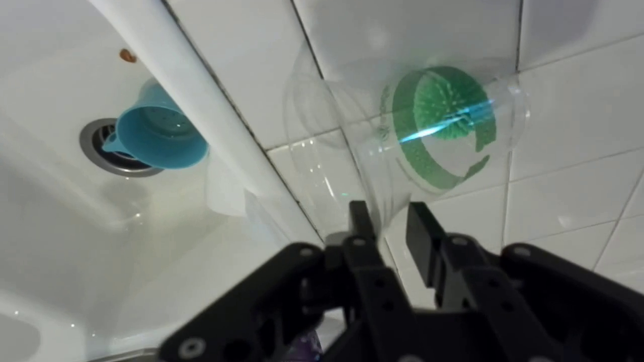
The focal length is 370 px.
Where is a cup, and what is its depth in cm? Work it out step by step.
Location: (155, 134)
Endpoints: (124, 111), (187, 167)
Span in pixels = sqrt((187 - 124)^2 + (167 - 111)^2) = 84 px
True span ≈ 9.3 cm
Depth = focal length * true span / span in pixels = 370 * 9.3 / 84 = 41.0 cm
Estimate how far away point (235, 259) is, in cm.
51.8
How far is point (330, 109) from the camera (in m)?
0.235
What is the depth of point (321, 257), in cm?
11.9
